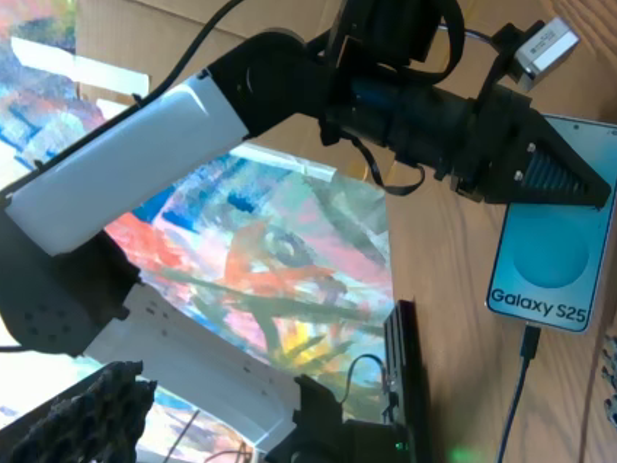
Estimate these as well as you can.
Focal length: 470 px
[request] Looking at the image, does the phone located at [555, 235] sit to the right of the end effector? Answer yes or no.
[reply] yes
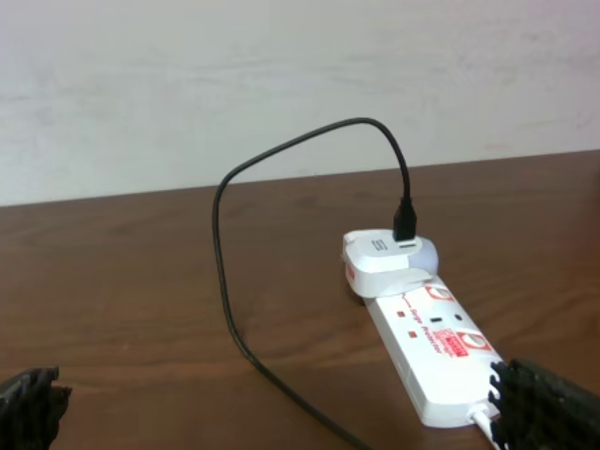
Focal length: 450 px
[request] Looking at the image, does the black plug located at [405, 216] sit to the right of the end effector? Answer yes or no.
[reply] yes
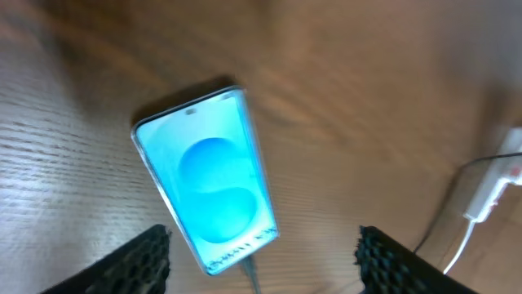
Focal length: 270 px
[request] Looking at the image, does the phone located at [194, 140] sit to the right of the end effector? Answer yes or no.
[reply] no
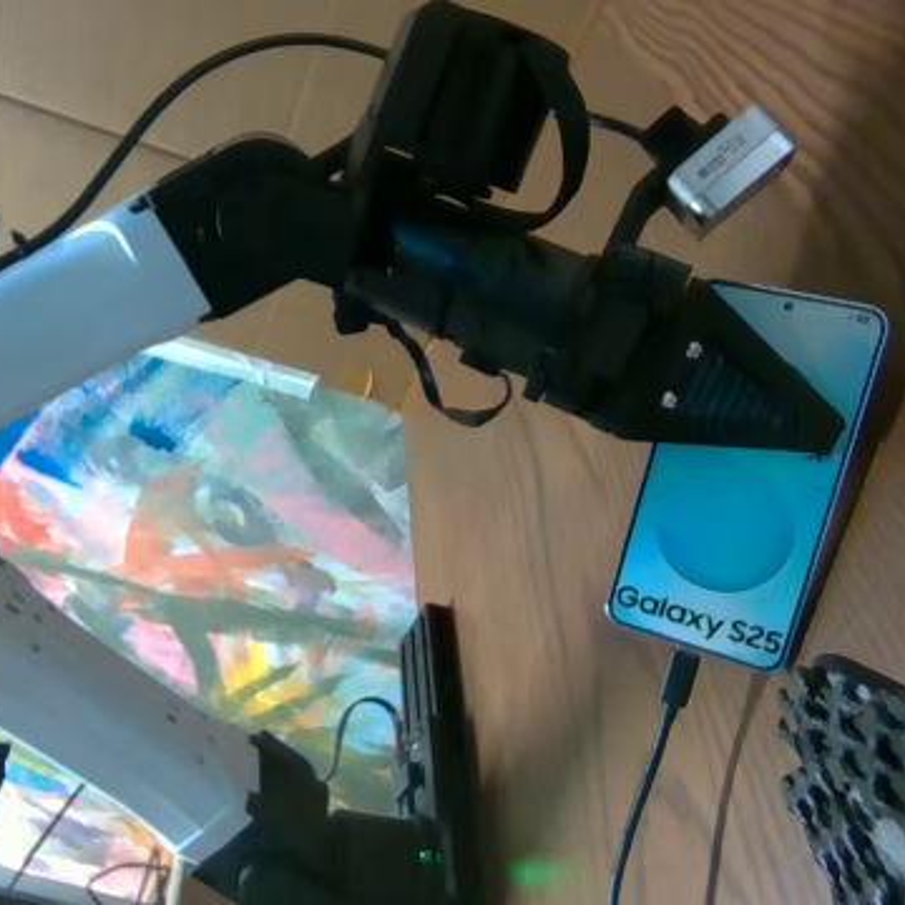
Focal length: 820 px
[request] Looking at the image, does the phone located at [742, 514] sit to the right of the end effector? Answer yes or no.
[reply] yes
